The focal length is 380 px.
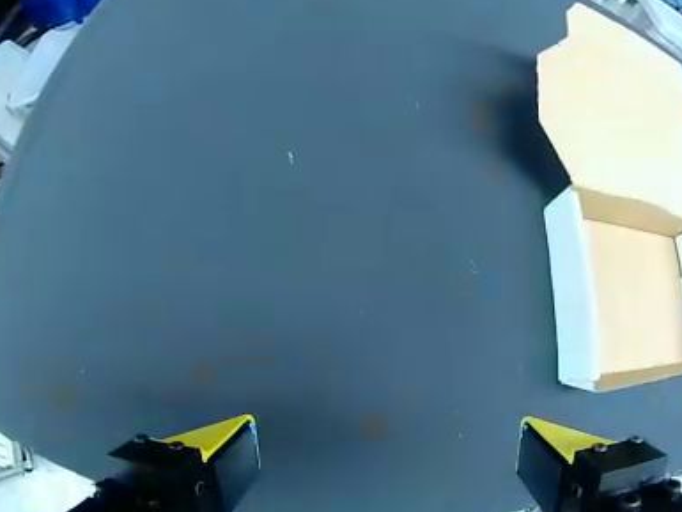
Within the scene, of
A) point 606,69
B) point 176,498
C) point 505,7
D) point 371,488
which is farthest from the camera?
point 505,7

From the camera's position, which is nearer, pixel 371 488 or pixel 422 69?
pixel 371 488

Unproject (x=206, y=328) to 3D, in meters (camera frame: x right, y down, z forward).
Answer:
(-0.088, 0.045, 0.228)

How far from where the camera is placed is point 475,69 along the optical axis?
31.0 centimetres

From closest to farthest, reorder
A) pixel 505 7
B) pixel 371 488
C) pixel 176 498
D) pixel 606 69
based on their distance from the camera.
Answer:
pixel 176 498 < pixel 371 488 < pixel 606 69 < pixel 505 7

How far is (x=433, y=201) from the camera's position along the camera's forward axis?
0.265m

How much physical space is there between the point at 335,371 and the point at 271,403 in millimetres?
46

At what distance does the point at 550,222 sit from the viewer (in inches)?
10.28

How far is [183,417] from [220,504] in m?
0.160

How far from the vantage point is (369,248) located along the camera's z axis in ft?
0.824

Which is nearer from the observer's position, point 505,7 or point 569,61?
point 569,61

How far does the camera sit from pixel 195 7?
0.310 meters

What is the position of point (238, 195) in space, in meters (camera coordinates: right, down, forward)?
(-0.073, -0.043, 0.255)

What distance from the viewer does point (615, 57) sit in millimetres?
230

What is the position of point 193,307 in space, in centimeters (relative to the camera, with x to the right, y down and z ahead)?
(-9.7, 3.2, 23.1)

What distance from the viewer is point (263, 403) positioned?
0.717ft

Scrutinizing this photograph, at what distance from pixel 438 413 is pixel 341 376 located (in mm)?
69

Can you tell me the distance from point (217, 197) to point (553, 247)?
0.252 m

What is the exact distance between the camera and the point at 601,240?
0.880ft

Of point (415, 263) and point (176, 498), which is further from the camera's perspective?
point (415, 263)

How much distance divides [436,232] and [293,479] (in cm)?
19.4

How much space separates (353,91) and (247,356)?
0.218 m

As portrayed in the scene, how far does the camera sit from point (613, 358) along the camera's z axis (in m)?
0.239
